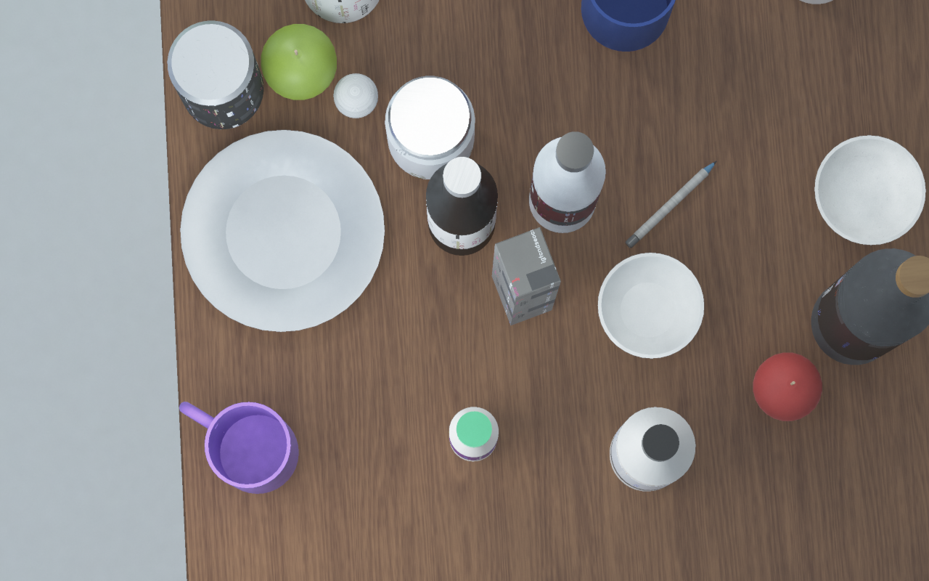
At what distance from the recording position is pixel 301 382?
209.0 cm

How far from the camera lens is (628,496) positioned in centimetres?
207.7

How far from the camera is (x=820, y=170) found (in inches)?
82.25

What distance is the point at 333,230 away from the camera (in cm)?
210.4

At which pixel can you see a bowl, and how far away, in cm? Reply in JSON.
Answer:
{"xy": [650, 305], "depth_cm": 209.6}

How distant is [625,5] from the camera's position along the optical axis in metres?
2.132

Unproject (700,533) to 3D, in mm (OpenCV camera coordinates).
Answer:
(206, 213, 2073)

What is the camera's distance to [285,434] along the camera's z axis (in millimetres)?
1981

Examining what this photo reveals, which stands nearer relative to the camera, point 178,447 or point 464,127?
point 464,127

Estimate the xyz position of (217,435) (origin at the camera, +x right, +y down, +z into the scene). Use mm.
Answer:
(-212, 124, 2033)

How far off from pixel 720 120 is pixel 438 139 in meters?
0.271

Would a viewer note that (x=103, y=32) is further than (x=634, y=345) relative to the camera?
Yes

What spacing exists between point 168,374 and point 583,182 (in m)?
1.169

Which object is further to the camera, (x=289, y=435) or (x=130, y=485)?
(x=130, y=485)

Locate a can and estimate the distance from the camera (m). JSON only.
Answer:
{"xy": [215, 74], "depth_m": 2.014}

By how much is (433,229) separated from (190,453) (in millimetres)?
294

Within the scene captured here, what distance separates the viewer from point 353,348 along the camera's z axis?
2094 mm

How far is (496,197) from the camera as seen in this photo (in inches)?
77.48

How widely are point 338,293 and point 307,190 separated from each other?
0.320 ft
